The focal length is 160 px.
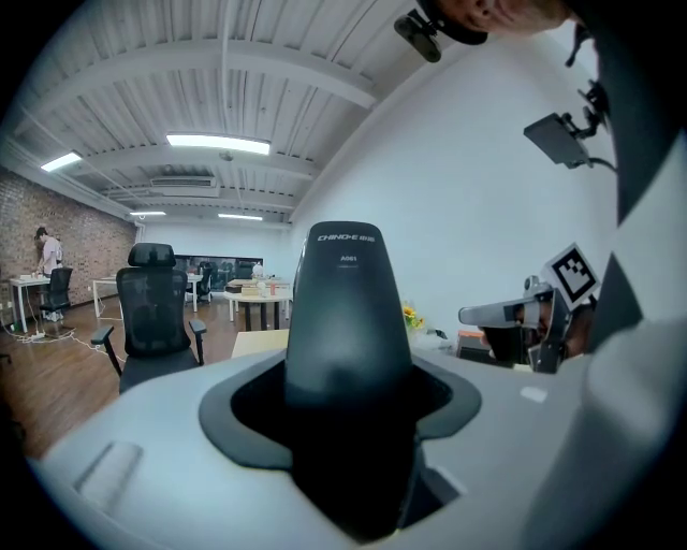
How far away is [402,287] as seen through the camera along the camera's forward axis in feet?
3.472

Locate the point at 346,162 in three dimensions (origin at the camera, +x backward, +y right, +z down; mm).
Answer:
(-1812, 23, -1420)

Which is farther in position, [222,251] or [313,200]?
[222,251]

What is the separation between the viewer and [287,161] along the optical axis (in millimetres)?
2253

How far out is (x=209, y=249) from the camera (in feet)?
11.529

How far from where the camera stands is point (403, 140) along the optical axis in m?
1.020

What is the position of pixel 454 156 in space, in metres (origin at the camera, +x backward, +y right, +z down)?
(-0.697, 0.631, -0.679)

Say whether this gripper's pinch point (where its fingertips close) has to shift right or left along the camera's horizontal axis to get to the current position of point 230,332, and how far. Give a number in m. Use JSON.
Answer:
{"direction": "left", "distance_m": 1.701}

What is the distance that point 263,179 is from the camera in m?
2.965

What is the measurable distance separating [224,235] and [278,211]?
5.375 feet

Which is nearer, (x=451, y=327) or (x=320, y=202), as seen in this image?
(x=451, y=327)

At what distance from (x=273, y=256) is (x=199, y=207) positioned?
2.461 meters

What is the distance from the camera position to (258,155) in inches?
79.10

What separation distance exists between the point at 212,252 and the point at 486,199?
5.112m

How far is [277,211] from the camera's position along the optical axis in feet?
14.127

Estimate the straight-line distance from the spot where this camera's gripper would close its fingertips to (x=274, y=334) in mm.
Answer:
804

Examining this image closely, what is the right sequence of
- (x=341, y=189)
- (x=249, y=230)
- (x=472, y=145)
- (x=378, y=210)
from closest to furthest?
(x=472, y=145), (x=378, y=210), (x=341, y=189), (x=249, y=230)

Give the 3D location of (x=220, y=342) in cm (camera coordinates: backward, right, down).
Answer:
(-170.2, -159.5, 87.1)

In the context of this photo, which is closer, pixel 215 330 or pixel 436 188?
pixel 436 188

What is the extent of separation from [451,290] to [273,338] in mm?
938

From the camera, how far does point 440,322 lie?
2.593 feet

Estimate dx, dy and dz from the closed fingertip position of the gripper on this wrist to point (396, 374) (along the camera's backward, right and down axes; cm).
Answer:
(3.2, 2.0, 0.1)

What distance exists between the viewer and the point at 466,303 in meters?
0.678

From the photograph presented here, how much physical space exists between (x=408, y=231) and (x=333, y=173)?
171.5 centimetres

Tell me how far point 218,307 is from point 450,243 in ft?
13.795

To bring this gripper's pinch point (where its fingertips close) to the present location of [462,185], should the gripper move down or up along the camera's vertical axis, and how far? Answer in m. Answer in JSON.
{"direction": "up", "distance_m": 0.531}

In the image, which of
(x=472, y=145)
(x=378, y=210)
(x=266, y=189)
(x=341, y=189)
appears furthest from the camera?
(x=266, y=189)
